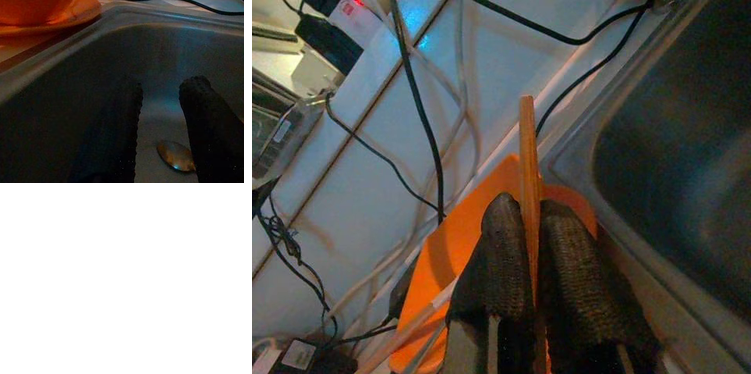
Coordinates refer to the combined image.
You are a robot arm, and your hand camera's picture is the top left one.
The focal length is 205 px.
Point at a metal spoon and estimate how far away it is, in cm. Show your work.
Pixel: (176, 156)
Endpoints: (171, 167), (182, 144)
Apparent size = √((182 − 171)² + (167 − 144)²) = 25 px
Actual size ≈ 3.9 cm
Distance from the camera = focal length × actual size ÷ apparent size = 205 × 3.9 ÷ 25 = 32.0 cm
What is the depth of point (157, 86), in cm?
35.3
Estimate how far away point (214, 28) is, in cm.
31.0
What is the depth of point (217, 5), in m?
0.364
